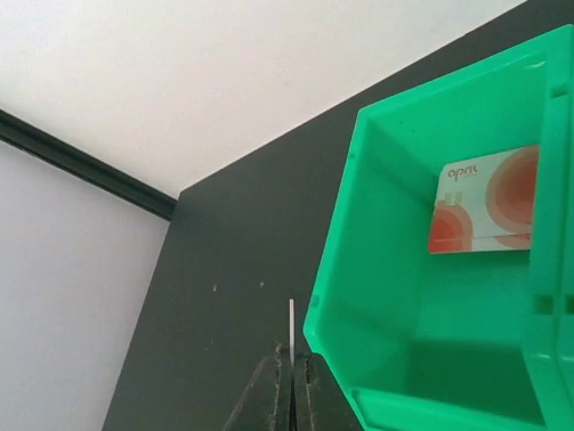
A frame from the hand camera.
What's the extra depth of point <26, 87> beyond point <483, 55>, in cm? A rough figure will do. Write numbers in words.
Twenty-two centimetres.
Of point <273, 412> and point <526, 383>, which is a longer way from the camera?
Point <526, 383>.
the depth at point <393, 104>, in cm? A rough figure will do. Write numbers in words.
Twenty-six centimetres.
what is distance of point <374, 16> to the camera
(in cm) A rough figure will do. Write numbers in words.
Thirty-seven centimetres.
